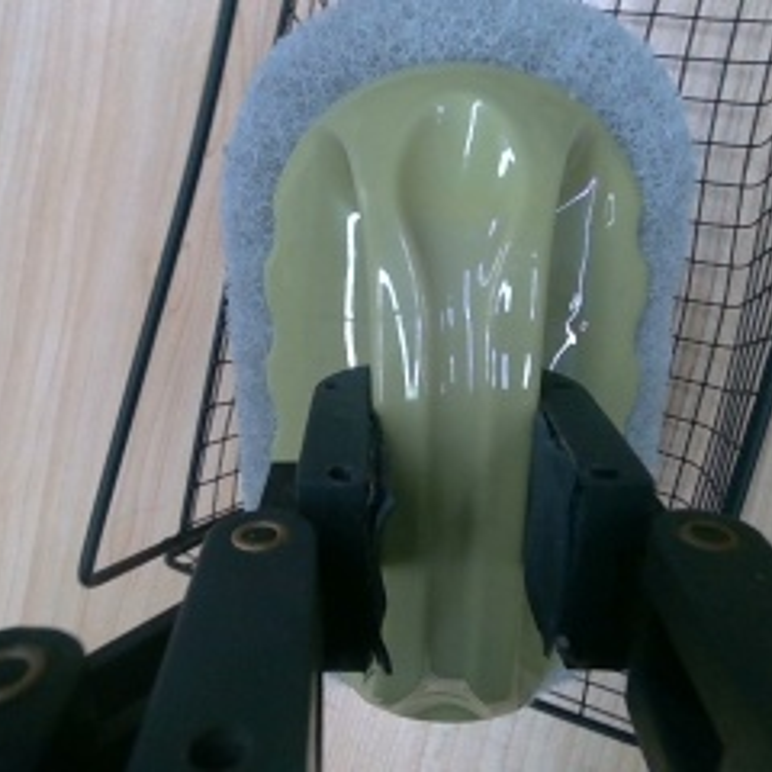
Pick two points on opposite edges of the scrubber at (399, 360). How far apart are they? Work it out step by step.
Actual size ≈ 8.6 cm
Edge pixels: (236, 360), (667, 360)
Size in pixels = 667 - 236 = 431 px
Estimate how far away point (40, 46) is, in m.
0.325
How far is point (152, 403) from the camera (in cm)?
31.2
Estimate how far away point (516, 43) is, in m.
0.105
